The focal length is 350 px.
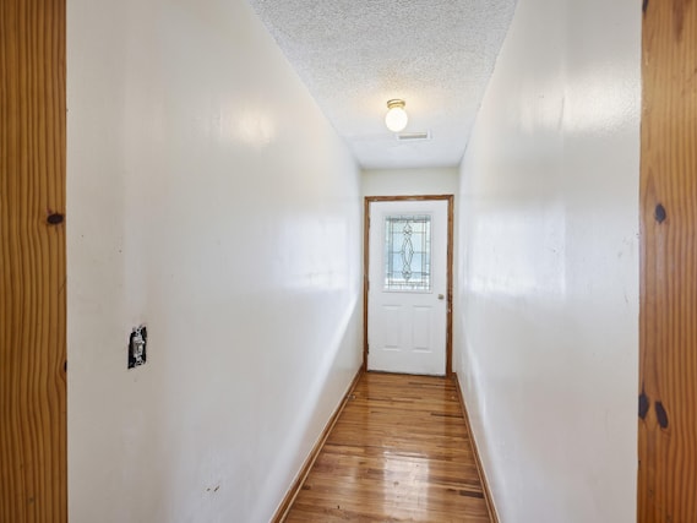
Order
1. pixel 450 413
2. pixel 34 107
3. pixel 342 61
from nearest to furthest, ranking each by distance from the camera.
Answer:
pixel 34 107, pixel 342 61, pixel 450 413

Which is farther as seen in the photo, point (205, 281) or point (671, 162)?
point (205, 281)

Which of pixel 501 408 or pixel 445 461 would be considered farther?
pixel 445 461

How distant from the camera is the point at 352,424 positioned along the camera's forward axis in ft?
9.30

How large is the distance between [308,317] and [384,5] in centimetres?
166

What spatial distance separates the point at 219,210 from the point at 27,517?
3.06 ft

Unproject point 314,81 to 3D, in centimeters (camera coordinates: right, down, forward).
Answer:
(-20, -109, 212)

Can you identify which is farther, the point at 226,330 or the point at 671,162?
the point at 226,330

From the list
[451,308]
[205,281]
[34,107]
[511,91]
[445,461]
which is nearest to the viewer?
[34,107]

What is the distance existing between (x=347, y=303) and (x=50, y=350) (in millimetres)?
2936

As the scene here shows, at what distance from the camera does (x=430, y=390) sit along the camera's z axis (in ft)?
11.7

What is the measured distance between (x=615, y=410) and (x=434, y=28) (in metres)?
1.64

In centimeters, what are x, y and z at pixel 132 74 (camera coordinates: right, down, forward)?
(-53, -46, 88)

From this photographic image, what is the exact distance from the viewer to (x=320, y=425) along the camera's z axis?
250 cm

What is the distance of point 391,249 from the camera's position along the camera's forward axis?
408 cm

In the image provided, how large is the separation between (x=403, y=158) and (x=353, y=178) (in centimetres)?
56

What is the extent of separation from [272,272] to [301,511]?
4.27ft

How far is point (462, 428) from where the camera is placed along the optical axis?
2754 mm

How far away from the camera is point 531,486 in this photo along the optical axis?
3.80ft

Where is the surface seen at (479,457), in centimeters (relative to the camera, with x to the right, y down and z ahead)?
(84, 125, 221)

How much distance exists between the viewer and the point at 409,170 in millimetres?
3997

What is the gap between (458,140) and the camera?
10.0 feet

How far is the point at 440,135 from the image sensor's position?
2934mm
